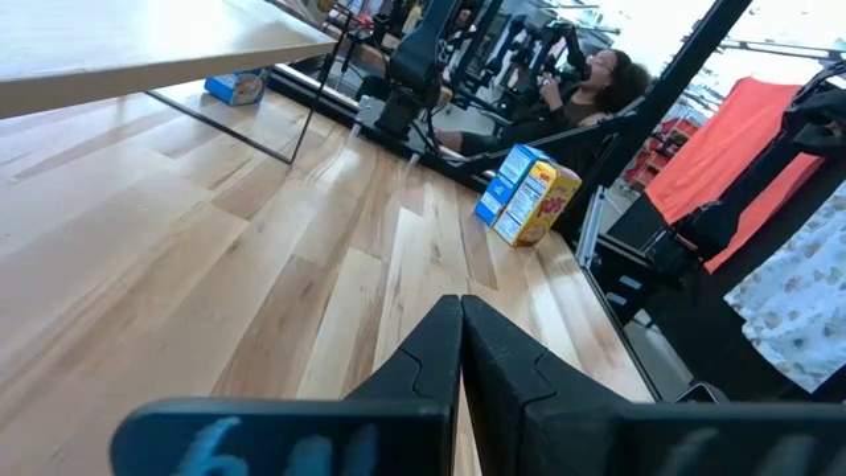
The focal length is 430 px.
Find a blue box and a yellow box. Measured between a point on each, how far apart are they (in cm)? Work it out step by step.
Blue box: pixel (235, 87), depth: about 55.2 cm
Yellow box: pixel (547, 187), depth: about 58.6 cm
Gap across the image: about 43.2 cm
Depth gap = 58.6 - 55.2 = 3.4 cm
Straight-line distance = sqrt(gap across the image^2 + depth gap^2) = sqrt(43.2^2 + 3.4^2) = 43.3 cm
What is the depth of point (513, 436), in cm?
6.5
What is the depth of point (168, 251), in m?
0.300
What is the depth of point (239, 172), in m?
0.432
